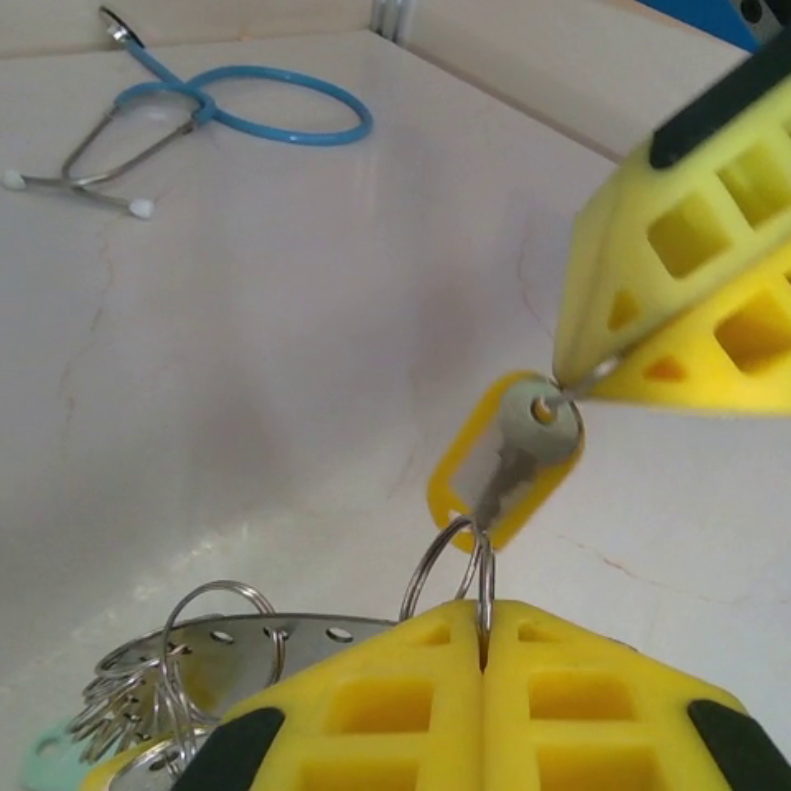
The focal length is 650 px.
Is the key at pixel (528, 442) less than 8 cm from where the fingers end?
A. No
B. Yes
B
